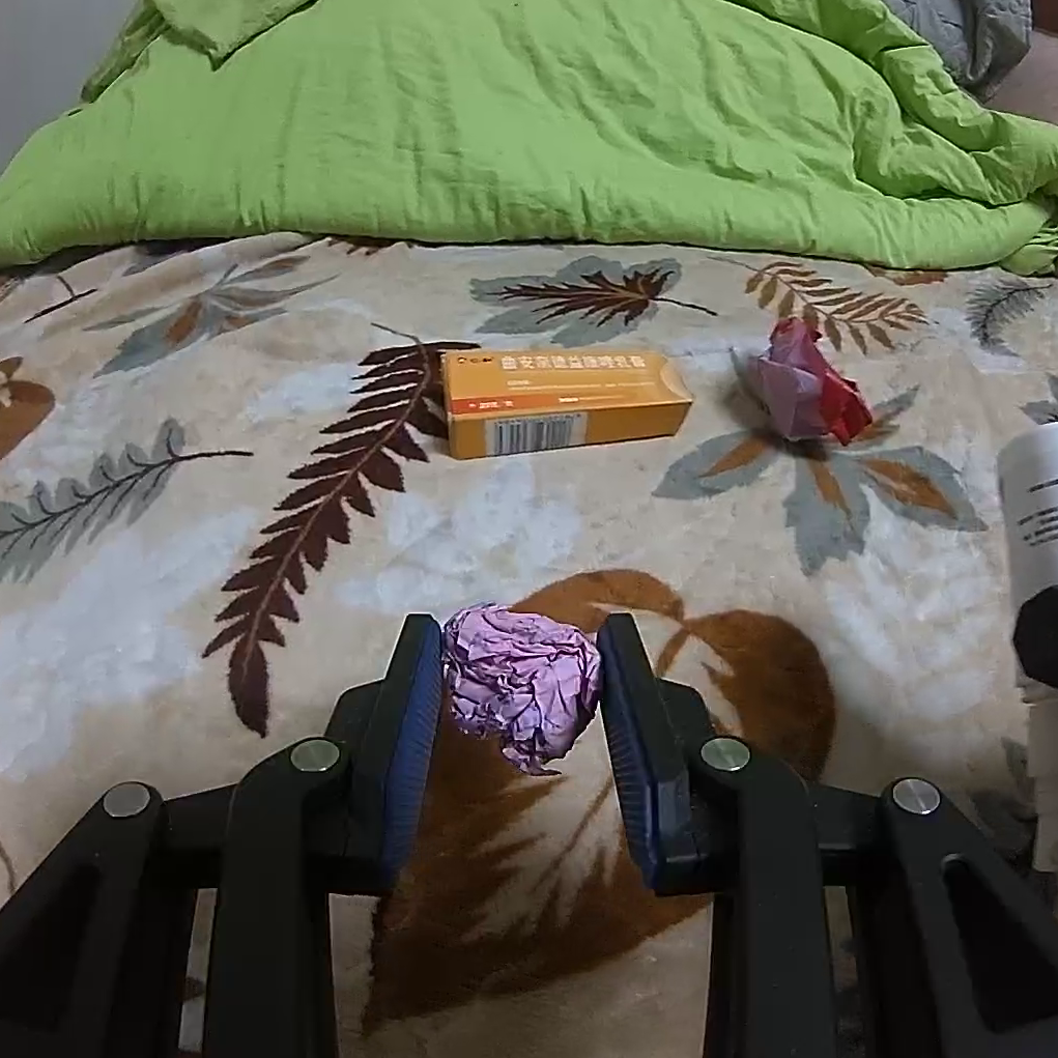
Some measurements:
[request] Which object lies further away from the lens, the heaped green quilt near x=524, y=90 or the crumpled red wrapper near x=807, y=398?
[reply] the heaped green quilt
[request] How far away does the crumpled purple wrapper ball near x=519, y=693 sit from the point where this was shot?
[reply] 10.4cm
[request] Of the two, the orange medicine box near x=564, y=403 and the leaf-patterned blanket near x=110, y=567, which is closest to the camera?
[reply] the leaf-patterned blanket
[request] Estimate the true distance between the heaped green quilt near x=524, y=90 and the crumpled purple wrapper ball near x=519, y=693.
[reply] 53.0cm
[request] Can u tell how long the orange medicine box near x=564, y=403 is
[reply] 10.6cm
